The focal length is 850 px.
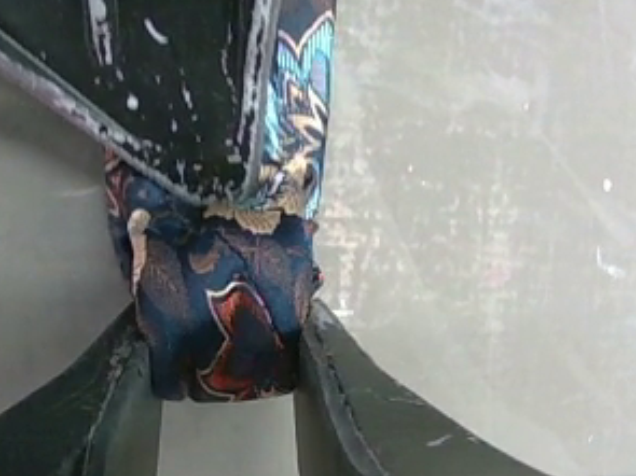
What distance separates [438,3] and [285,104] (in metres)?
0.036

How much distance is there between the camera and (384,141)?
161 mm

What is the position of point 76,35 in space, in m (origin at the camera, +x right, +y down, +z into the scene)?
(-0.032, -0.027, 0.108)

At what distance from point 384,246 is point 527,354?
3.7cm

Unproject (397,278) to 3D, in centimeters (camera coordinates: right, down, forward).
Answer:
(1.5, 0.8, 16.5)

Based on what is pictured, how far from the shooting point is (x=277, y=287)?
0.129m

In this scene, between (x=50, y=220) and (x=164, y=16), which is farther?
(x=50, y=220)

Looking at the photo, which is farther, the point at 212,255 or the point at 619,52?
the point at 619,52

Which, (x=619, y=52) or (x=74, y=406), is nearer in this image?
(x=74, y=406)

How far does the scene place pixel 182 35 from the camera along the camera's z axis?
0.365 ft

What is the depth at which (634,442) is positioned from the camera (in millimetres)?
181

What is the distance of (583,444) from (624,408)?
0.037 feet

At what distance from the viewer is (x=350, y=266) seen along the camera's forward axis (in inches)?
6.42

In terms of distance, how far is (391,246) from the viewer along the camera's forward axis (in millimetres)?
164

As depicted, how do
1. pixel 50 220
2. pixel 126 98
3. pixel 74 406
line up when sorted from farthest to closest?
pixel 50 220 > pixel 126 98 > pixel 74 406

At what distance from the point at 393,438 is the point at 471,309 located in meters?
0.085

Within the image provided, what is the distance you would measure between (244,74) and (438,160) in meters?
0.058

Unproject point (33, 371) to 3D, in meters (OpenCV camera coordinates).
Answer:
(-0.053, 0.025, 0.153)

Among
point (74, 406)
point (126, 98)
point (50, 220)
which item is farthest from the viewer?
point (50, 220)

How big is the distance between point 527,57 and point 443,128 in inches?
0.83

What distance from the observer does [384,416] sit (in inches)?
3.70

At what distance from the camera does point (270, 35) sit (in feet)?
0.373

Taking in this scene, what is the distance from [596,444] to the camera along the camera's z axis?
0.588ft
